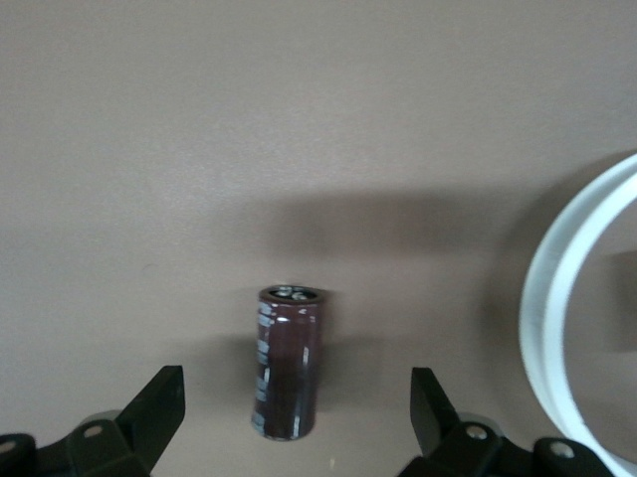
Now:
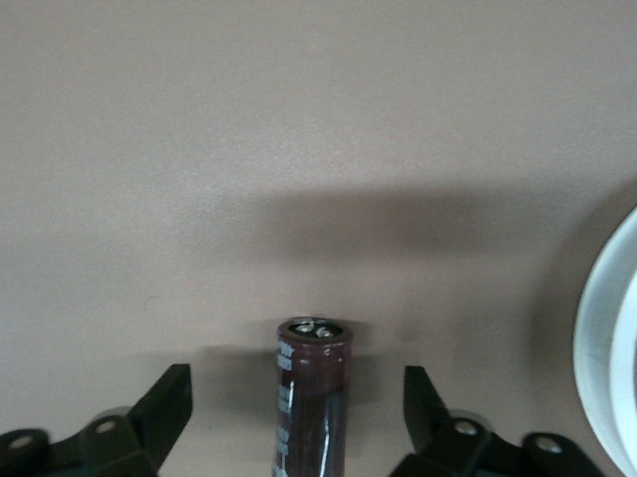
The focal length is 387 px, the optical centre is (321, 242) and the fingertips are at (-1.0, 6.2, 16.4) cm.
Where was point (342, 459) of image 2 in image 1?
[313, 411]
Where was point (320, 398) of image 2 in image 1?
[294, 353]
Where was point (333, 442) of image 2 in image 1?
[305, 393]
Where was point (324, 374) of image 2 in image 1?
[299, 331]
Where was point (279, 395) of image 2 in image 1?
[258, 348]
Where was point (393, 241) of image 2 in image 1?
[371, 239]
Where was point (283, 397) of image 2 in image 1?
[261, 350]
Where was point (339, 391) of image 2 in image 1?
[311, 347]
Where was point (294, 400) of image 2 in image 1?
[270, 355]
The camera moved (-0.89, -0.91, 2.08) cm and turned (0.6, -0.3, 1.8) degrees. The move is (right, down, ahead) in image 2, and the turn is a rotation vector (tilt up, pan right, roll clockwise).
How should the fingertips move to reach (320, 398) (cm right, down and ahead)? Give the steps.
In image 1: (294, 353)
Lens distortion: small
Without the rotation = (294, 353) rotated by (-0.6, 0.3, -1.8) degrees = (300, 358)
Shift in y = 358 - 398 = -40 px
Pixels from centre = 358 - 242 = 116 px
Depth = (focal length * move down - pixels from centre * move ahead) / shift = (387 * (-0.91) - 116 * 2.08) / (-40) = (-352.17 - 241.28) / (-40) = -593.45 / (-40) = 14.8 cm
Right of the camera = (x - centre x) * depth / focal length = (320 - 321) * 14.8 / 387 = 0.0 cm
Down from the camera = (y - centre y) * depth / focal length = (398 - 242) * 14.8 / 387 = 6.0 cm
From the fingertips = (right, down, depth) - fingertips = (0.0, 6.0, 14.8) - (-1.0, 6.2, 16.4) = (1.0, -0.2, -1.6) cm
Between the fingers? yes
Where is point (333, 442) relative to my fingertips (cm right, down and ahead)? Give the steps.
In image 1: (305, 393)
Lens distortion: small
Without the rotation = (305, 393) rotated by (-0.6, 0.3, -1.8) degrees = (312, 398)
Shift in y = 398 - 442 = -44 px
Pixels from centre = 398 - 242 = 156 px
Depth = (focal length * move down - pixels from centre * move ahead) / shift = (387 * (-0.91) - 156 * 2.08) / (-44) = (-352.17 - 324.48) / (-44) = -676.65 / (-44) = 15.4 cm
Right of the camera = (x - centre x) * depth / focal length = (333 - 321) * 15.4 / 387 = 0.5 cm
Down from the camera = (y - centre y) * depth / focal length = (442 - 242) * 15.4 / 387 = 8.0 cm
From the fingertips = (right, down, depth) - fingertips = (0.5, 8.0, 15.4) - (-1.0, 6.2, 16.4) = (1.5, 1.8, -1.0) cm
Between the fingers? maybe
